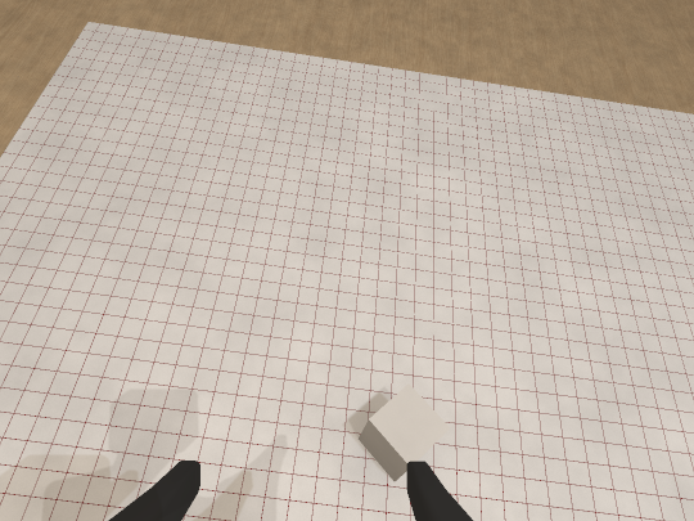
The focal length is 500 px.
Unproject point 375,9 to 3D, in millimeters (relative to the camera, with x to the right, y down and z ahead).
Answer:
(107, -923, 1863)

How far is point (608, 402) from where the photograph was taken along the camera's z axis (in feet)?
1.336

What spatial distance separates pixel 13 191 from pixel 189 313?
0.208 metres

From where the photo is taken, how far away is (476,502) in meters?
0.355

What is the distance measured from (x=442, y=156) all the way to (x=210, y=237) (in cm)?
25.7

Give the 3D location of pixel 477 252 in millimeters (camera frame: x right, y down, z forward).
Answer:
(122, -7, 474)

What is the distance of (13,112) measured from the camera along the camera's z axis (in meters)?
1.391

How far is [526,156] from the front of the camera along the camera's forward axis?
0.552 meters

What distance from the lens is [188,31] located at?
167.1cm

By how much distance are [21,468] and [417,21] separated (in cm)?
188.6

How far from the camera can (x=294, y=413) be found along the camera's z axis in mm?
374

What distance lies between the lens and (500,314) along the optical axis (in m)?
0.440

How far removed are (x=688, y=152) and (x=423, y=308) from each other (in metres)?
0.397

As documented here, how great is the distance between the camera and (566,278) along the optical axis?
46.9 cm

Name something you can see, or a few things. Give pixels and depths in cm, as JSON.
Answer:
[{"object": "block", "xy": [402, 431], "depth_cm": 32.4}]
